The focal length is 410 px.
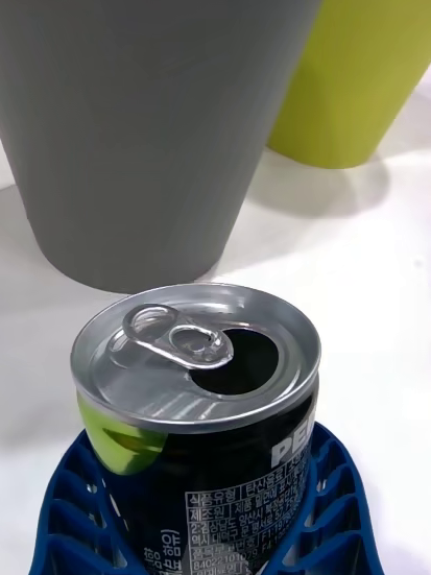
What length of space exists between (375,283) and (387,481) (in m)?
0.160

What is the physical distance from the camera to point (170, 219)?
23.5 cm

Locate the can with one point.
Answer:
(199, 422)

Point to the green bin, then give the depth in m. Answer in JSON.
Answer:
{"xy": [377, 57], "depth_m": 0.351}

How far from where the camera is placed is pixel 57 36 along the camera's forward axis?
0.150 m

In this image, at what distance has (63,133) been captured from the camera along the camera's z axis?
0.187 meters

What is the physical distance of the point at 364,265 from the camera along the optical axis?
0.354m

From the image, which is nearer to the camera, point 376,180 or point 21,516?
point 21,516

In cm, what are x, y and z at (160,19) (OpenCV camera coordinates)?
(-2.0, -9.5, 14.4)

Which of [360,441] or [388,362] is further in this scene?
[388,362]

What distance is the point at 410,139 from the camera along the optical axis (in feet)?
1.724

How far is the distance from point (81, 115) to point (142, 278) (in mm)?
119

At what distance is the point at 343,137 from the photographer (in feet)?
1.364

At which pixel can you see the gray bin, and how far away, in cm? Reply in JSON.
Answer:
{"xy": [139, 98], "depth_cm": 16.9}

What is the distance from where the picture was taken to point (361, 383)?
0.277m

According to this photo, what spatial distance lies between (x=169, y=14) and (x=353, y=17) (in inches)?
9.94

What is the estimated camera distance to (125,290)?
28.4 cm

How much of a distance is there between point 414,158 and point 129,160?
16.64 inches

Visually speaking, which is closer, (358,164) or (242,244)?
(242,244)

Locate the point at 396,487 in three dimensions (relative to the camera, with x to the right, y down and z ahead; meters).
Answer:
(0.104, 0.115, 0.235)
